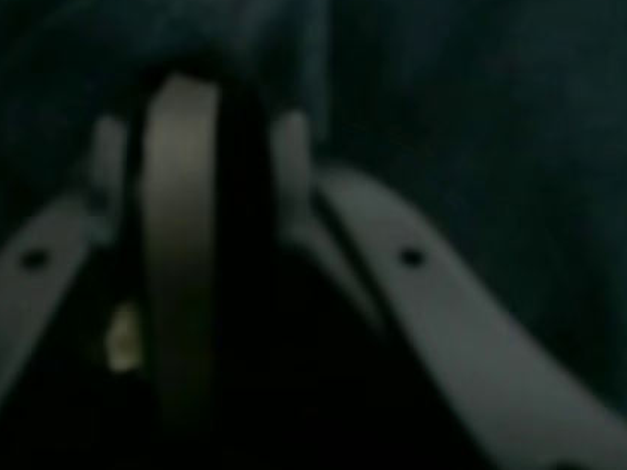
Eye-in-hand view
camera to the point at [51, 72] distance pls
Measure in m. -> about 0.112m
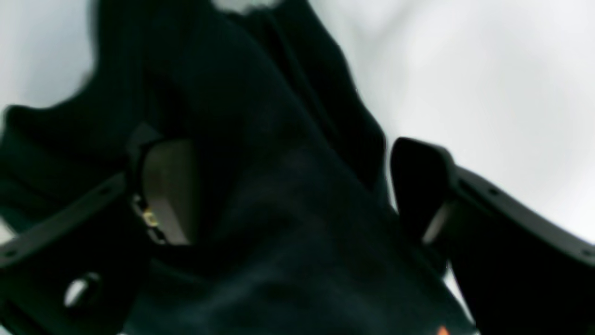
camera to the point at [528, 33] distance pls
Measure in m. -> about 0.144m
